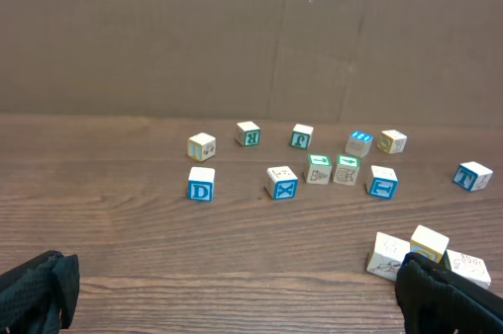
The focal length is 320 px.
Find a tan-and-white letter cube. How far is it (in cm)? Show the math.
Position in the image: (390, 249)
Endpoints: (380, 275), (394, 237)
Size in the image = √((394 − 380)² + (275 − 237)²) = 40 px
True size ≈ 3.9 cm
Depth = focal length × true size / size in the image = 320 × 3.9 / 40 = 31.2 cm
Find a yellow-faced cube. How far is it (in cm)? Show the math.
Position in the image: (201, 142)
Endpoints: (187, 147), (215, 147)
Size in the image = 215 − 187 = 28 px
True size ≈ 4.1 cm
Depth = focal length × true size / size in the image = 320 × 4.1 / 28 = 46.9 cm
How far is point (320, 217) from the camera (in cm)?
38.1
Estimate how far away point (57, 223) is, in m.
0.345
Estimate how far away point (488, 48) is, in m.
0.600
